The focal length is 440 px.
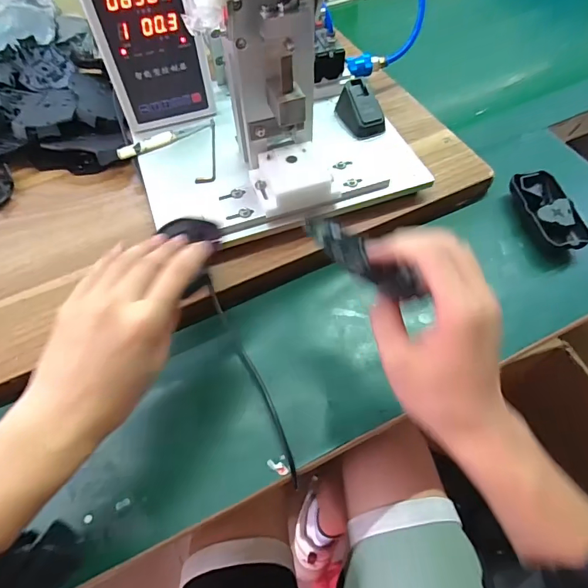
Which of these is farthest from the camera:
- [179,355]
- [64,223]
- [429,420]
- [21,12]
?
[21,12]

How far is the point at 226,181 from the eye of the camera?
48.8 cm

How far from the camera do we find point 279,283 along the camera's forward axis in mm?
483

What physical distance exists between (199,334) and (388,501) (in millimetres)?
282

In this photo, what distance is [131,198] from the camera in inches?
20.01

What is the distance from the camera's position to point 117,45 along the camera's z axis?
45.6 centimetres

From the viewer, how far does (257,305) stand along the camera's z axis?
47.3 centimetres

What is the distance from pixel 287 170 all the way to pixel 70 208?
0.264m

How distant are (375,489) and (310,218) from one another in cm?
31.7

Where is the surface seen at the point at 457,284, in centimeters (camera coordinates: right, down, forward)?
(10.0, -0.6, 26.6)

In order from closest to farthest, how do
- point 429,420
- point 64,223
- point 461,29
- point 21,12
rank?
point 429,420 → point 64,223 → point 21,12 → point 461,29

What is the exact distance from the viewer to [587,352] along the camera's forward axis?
34.38 inches

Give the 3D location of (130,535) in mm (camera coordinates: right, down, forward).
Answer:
(-131, 194, 350)

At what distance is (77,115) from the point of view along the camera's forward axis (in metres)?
0.548

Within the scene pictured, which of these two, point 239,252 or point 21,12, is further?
point 21,12

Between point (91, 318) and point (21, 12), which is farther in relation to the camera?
point (21, 12)

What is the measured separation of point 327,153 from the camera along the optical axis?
494 mm

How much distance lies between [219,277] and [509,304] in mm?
314

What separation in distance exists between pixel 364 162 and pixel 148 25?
0.873 ft

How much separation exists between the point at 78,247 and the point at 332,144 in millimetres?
309

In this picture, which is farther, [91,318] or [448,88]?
[448,88]

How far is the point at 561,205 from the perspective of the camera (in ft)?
1.616

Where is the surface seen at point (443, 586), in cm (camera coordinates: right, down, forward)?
(15.1, 29.6, 44.1)
